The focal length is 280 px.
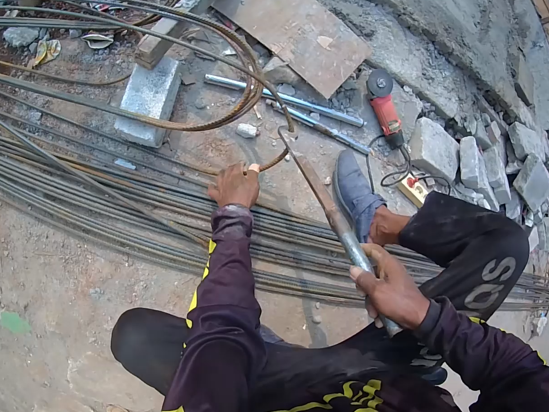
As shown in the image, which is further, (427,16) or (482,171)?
(482,171)

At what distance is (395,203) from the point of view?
860 mm

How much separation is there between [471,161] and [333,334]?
0.83 m

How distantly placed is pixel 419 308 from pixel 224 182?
41.1 centimetres

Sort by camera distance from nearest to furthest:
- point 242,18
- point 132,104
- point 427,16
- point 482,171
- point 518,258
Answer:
point 518,258
point 132,104
point 242,18
point 427,16
point 482,171

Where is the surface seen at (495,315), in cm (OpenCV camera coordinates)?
(122.8, 64.3, 109.7)

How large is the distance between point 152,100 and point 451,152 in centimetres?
109.2

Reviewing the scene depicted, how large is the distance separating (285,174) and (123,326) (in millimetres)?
527

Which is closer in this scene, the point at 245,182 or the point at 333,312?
the point at 245,182

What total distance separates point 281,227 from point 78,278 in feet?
1.80

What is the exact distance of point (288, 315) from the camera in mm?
724

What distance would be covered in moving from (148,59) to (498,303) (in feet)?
2.56

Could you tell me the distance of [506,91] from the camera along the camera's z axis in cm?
92.4

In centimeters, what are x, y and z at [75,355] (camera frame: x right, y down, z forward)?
(-54.1, 41.6, 52.8)

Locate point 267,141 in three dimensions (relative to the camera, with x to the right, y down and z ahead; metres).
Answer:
(-0.017, -0.167, 0.711)

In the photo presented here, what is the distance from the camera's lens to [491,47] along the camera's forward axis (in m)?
0.85

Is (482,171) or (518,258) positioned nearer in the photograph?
(518,258)

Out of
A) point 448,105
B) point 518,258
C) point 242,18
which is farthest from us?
point 448,105

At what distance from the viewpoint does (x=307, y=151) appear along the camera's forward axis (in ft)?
2.48

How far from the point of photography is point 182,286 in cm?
63.4

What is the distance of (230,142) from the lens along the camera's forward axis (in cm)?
68.0

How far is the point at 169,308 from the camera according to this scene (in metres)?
0.63

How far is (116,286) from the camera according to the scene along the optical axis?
585 mm
